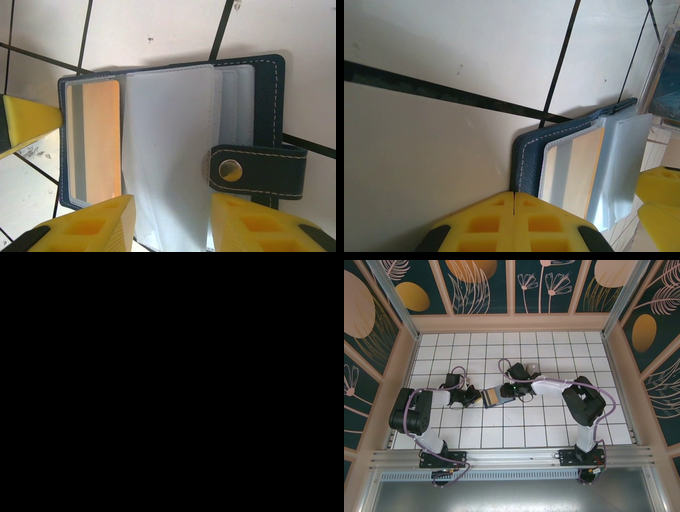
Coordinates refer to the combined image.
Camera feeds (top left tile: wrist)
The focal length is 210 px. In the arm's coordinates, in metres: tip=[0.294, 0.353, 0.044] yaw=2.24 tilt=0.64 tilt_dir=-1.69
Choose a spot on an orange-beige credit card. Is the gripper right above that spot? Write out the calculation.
Orange-beige credit card: at (100, 142)
Spot straight below the gripper: (180, 198)
Gap right in the image ≈ -0.063 m
Gap up in the image ≈ 0.024 m
Image right, in the arm's axes = (cos(yaw), sin(yaw)) = (cos(2.24), sin(2.24)) = (-0.620, 0.784)
Image up, in the arm's axes = (-sin(yaw), cos(yaw)) = (-0.784, -0.620)
Move = gap right * image right + gap up * image up = -0.063 * (-0.620, 0.784) + 0.024 * (-0.784, -0.620) = (0.020, -0.064) m
Target = tip + move = (0.294, 0.353) + (0.020, -0.064) = (0.314, 0.289) m
Distance to move = sqrt(0.020^2 + (-0.064)^2) = 0.067 m
Lined up (within 0.02 m)? 0.067 >= 0.02, so no
